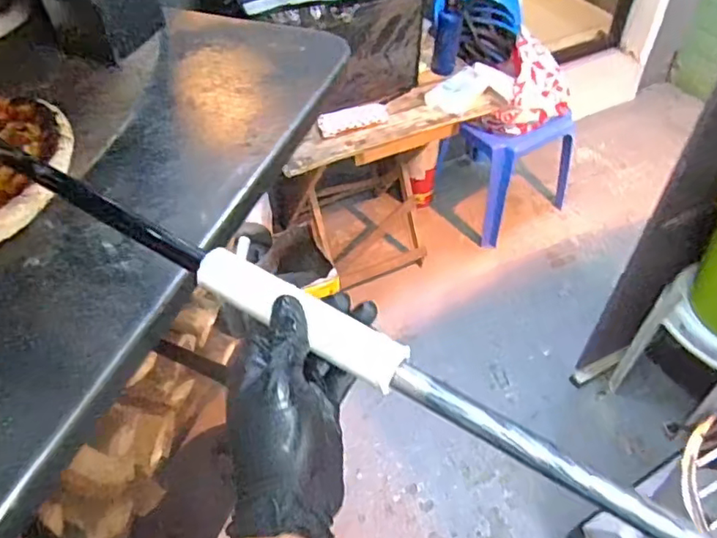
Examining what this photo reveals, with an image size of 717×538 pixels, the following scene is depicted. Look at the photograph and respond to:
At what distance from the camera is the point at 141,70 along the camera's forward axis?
32.25 inches

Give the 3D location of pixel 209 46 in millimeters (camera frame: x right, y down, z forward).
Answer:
(-217, -324, 841)

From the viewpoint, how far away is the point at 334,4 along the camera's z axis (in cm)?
135.7

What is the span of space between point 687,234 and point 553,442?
0.709 meters

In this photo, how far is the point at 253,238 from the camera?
149.3cm

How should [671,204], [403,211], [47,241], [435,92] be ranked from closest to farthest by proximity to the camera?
[47,241], [671,204], [435,92], [403,211]

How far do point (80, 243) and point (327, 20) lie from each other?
99.2 centimetres

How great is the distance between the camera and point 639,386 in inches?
67.47

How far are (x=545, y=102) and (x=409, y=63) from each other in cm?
56.8

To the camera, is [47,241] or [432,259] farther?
[432,259]

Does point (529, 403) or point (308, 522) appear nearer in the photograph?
point (308, 522)

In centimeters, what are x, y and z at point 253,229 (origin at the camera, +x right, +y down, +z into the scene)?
(-26.9, -10.2, 147.6)

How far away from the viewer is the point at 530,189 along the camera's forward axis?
222.5cm

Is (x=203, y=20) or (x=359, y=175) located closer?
(x=203, y=20)

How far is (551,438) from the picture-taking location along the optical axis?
66.31 inches

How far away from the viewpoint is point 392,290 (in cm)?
207.8

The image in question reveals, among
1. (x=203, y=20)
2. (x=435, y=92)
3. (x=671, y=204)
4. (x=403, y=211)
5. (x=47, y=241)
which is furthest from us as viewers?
(x=403, y=211)

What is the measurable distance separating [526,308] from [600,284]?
1.234ft

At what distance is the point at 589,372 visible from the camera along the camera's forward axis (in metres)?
1.731

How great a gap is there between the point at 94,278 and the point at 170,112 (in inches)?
11.03

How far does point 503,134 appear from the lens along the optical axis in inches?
75.97

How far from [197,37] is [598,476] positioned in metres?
1.507

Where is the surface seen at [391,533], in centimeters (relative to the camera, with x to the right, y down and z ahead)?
(8.6, 68.6, 149.8)
